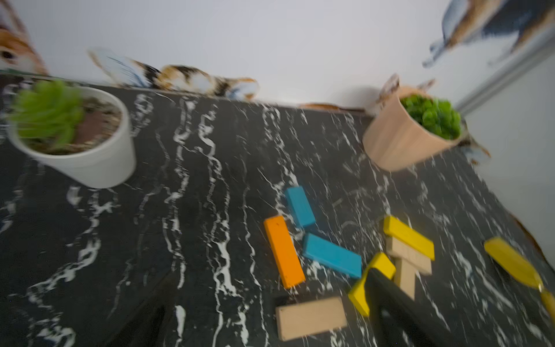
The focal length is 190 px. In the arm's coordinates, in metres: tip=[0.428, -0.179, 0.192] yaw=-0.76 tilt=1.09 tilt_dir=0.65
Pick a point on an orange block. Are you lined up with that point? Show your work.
Orange block: at (291, 273)
Spot straight below the gripper: (227, 298)
Gap right in the image ≈ 0.079 m
Gap up in the image ≈ 0.026 m
Image right, in the arm's axes = (cos(yaw), sin(yaw)) = (cos(-0.76), sin(-0.76)) = (0.725, -0.689)
Image up, in the arm's axes = (-sin(yaw), cos(yaw)) = (0.689, 0.725)
Move = gap right × image right + gap up × image up = 0.079 × (0.725, -0.689) + 0.026 × (0.689, 0.725) = (0.075, -0.036) m
Target = tip + move = (0.428, -0.179) + (0.075, -0.036) = (0.503, -0.215) m
Distance to move = √(0.075² + (-0.036)²) = 0.083 m
Lined up (within 0.02 m)? 0.083 ≥ 0.02, so no
